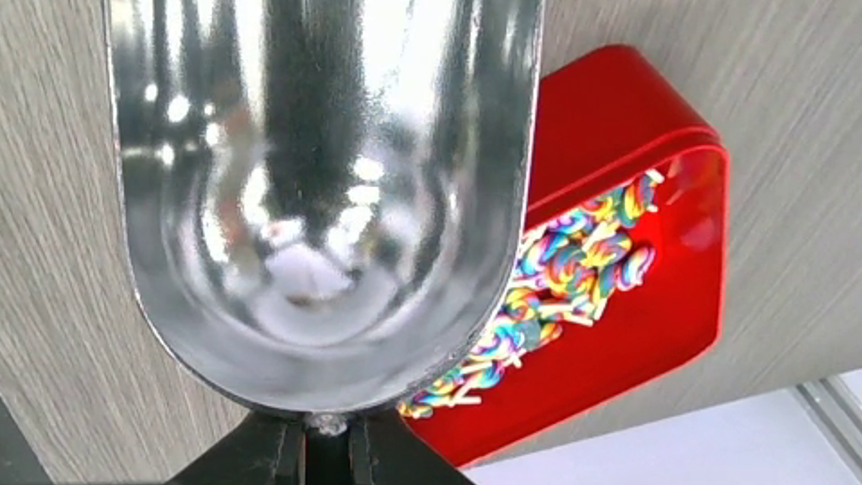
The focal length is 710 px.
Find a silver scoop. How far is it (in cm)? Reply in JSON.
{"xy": [324, 26], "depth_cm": 10.2}
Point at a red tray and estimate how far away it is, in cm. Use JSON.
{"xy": [615, 123], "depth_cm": 25.0}
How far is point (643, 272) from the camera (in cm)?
38.3
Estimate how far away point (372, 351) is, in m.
0.11
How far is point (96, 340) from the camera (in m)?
0.32
